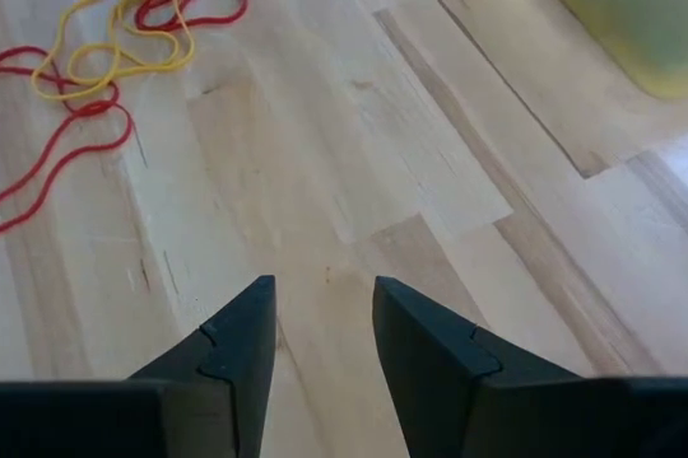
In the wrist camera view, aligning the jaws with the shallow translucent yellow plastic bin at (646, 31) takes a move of 20.2 centimetres to the right and 7.9 centimetres up.
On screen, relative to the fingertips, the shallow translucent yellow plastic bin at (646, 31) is higher.
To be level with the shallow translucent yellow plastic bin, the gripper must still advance 17.9 centimetres.
